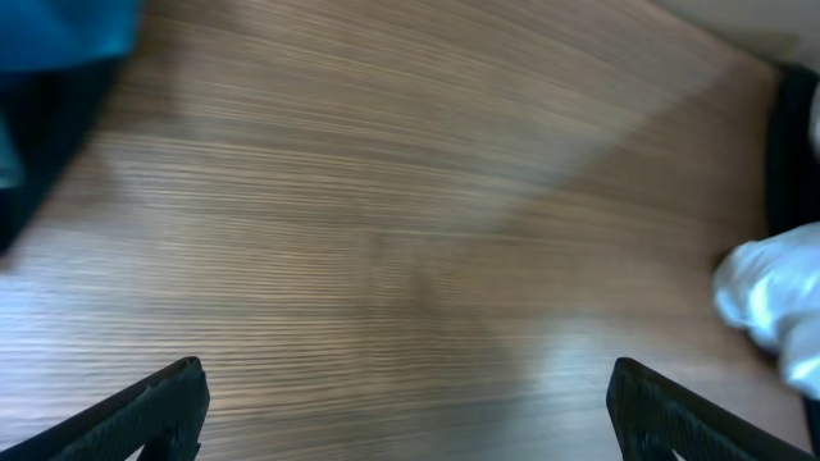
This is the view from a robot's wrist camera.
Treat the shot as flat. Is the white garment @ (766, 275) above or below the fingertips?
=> above
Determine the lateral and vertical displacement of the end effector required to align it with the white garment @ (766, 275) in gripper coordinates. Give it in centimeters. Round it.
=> 32 centimeters right, then 13 centimeters down
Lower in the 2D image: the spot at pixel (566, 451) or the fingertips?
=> the spot at pixel (566, 451)
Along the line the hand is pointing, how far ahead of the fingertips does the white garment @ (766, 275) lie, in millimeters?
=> 247 millimeters
